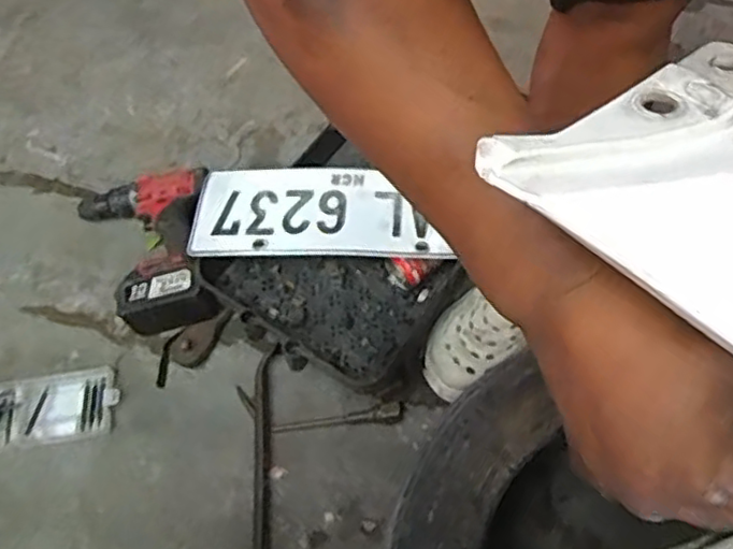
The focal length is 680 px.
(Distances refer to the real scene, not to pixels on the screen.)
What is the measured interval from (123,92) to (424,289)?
63.3 cm

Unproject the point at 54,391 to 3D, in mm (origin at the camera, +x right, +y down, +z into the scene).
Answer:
(-390, 144, 941)

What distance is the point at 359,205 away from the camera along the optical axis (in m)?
0.90

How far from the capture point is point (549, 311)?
28.9 cm

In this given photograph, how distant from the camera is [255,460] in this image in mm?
884

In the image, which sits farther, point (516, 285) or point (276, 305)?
point (276, 305)

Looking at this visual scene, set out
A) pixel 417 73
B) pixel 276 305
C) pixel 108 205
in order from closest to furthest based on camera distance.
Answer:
1. pixel 417 73
2. pixel 276 305
3. pixel 108 205

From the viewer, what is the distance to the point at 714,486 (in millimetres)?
249

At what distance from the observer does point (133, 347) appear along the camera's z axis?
96.7 cm

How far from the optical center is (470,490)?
0.68 metres

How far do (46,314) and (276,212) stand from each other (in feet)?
1.18

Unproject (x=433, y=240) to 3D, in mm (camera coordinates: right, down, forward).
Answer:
(87, -45, 868)

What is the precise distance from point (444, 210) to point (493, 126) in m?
0.04

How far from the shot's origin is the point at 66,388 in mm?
942

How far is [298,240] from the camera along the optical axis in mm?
885

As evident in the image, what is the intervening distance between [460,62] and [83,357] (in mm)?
825

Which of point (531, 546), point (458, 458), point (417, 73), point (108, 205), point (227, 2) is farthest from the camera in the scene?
point (227, 2)

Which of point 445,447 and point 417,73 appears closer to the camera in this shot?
point 417,73

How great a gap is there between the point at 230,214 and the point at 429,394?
346 millimetres

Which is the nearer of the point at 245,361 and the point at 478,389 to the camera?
the point at 478,389

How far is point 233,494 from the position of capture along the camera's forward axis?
0.88 meters

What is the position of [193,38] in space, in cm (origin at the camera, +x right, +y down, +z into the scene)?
(-30.1, -41.9, 121.4)

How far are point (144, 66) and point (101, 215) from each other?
1.004 ft
